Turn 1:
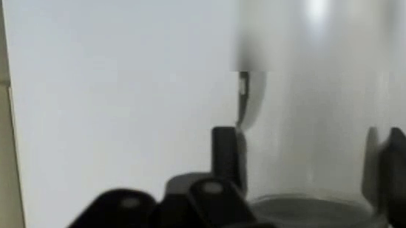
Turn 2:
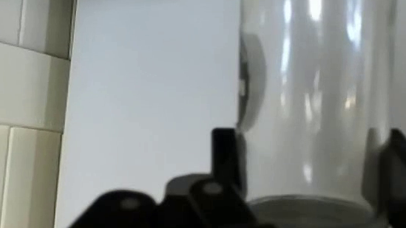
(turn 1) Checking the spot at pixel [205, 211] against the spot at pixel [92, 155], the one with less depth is the spot at pixel [205, 211].
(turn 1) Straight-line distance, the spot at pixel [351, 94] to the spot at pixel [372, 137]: 0.6 inches.
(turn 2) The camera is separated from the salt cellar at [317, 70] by 5.7 inches.
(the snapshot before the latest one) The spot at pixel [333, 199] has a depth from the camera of 6.0 inches.
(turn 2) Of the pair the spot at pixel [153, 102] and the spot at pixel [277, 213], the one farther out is the spot at pixel [153, 102].
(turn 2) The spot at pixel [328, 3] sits 5.7 inches from the camera.
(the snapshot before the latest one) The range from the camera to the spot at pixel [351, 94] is 6.1 inches.
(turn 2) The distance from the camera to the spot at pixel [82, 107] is 26.7 inches.
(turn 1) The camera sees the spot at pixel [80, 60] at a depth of 22.1 inches.
